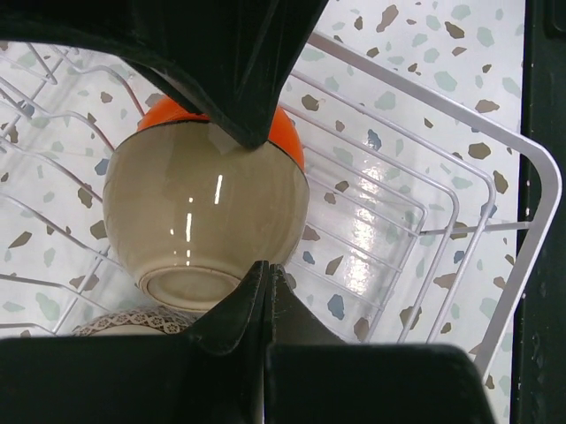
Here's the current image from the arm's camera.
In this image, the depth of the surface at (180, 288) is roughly 15.9 centimetres.
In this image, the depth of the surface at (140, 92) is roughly 28.0 centimetres.
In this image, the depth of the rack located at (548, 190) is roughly 16.2 centimetres.
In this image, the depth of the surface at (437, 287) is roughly 26.5 centimetres.
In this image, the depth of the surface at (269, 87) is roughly 13.4 centimetres.
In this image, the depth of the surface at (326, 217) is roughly 27.0 centimetres.
